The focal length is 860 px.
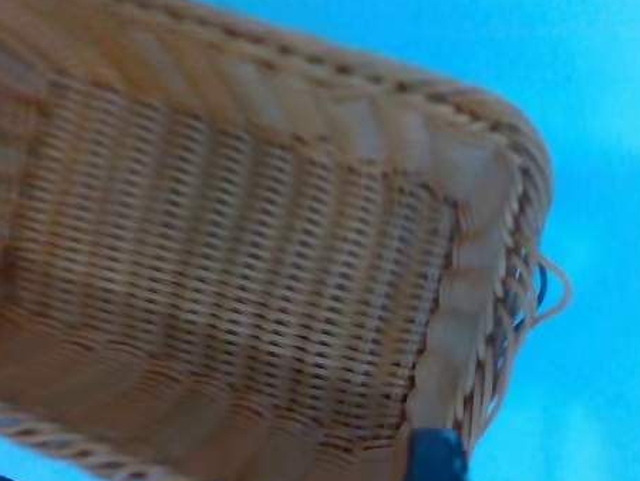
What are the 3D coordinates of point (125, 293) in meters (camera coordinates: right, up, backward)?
(-0.104, -0.029, -0.470)

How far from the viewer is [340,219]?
44.2 cm

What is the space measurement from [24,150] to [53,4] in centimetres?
10.7

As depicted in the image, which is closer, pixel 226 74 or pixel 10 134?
pixel 226 74

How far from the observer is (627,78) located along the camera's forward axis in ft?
1.495

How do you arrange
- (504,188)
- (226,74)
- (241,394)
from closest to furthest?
(504,188) < (226,74) < (241,394)

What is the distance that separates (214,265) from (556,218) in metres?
0.186

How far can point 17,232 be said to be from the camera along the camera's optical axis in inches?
18.83

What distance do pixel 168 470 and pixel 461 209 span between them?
0.183 m

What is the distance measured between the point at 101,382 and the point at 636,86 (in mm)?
315

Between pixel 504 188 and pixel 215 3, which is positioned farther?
pixel 215 3

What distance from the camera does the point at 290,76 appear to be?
1.171 ft

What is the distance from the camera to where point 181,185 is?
46.1 cm

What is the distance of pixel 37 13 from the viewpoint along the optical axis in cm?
40.3

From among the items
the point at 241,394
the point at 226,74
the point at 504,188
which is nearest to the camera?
the point at 504,188

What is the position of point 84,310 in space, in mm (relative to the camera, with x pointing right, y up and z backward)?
(-127, -38, -474)

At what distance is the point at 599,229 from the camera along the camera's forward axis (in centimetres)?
46.1

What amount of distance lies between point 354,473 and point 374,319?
78mm

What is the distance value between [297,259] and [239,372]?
67mm

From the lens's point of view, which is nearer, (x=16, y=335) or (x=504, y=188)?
(x=504, y=188)

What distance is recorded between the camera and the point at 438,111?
0.333 meters

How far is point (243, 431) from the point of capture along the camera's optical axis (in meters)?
0.426

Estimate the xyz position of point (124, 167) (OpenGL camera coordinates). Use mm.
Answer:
(-104, 39, -466)
